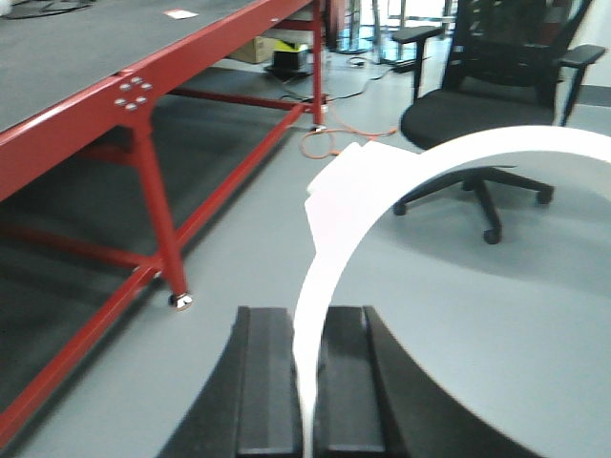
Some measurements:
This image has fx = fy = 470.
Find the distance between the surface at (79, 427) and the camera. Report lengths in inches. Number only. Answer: 49.3
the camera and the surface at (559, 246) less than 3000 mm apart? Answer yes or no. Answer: Yes.
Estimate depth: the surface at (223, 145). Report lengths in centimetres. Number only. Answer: 248.9
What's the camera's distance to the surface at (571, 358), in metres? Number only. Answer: 1.357
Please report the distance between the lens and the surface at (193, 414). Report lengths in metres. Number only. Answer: 0.075
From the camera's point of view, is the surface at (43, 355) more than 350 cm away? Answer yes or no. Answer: No.
